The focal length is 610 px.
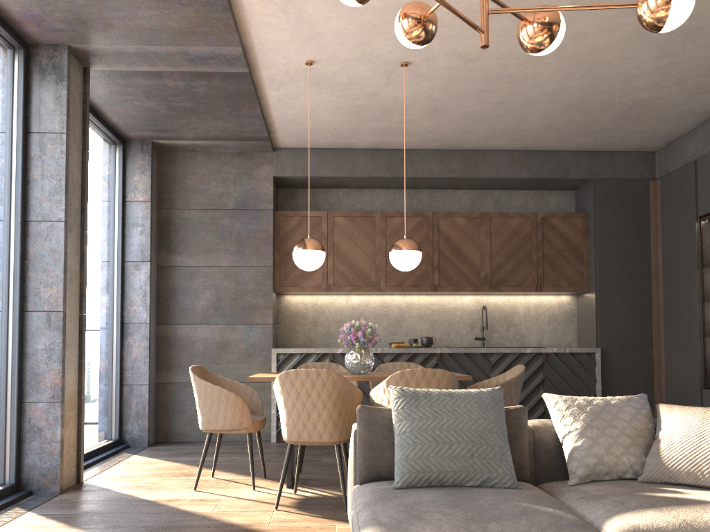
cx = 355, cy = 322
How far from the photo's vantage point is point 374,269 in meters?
6.54

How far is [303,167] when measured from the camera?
6.42 metres

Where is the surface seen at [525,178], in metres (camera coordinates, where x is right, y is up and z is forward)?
(1.81, 1.53, 6.51)

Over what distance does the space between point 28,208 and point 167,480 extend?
2.10 meters

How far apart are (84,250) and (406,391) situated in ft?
9.38

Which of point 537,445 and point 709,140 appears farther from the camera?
point 709,140

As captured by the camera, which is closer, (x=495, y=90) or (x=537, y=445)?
(x=537, y=445)

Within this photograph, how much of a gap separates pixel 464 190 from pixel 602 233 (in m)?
1.56

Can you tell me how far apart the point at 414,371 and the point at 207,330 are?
332 cm

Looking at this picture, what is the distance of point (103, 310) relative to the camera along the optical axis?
557 cm

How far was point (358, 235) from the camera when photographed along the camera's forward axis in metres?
6.55

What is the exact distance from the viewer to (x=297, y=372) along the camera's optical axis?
3561 mm

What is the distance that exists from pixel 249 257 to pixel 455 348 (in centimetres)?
232

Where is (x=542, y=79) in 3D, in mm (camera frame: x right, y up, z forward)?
(1467, 1901, 4791)

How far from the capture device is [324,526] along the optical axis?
10.8 ft

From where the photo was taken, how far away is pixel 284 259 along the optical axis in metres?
6.51

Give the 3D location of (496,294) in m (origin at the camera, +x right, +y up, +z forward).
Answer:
(1.59, 0.31, 6.91)

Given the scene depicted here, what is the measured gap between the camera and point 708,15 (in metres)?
3.88

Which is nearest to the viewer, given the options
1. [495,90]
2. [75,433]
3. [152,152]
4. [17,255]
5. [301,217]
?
[17,255]

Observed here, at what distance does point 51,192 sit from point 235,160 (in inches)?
101

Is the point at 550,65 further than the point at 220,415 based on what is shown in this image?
Yes

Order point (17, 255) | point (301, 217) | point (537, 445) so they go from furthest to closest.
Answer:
point (301, 217) > point (17, 255) > point (537, 445)

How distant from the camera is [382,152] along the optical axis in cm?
645
